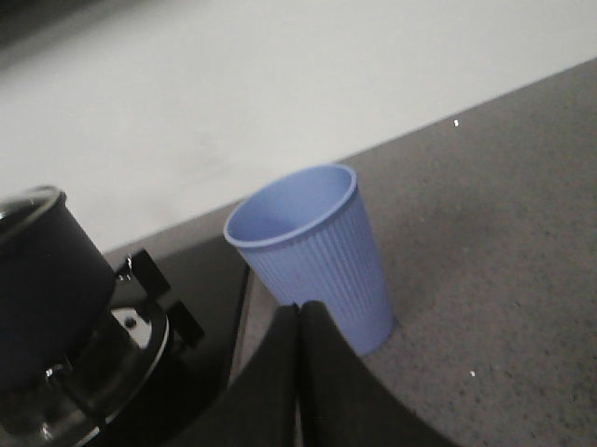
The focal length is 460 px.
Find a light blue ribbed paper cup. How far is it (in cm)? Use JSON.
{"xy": [301, 232], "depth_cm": 22.7}
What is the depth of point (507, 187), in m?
0.379
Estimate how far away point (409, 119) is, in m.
0.576
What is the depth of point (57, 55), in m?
0.529
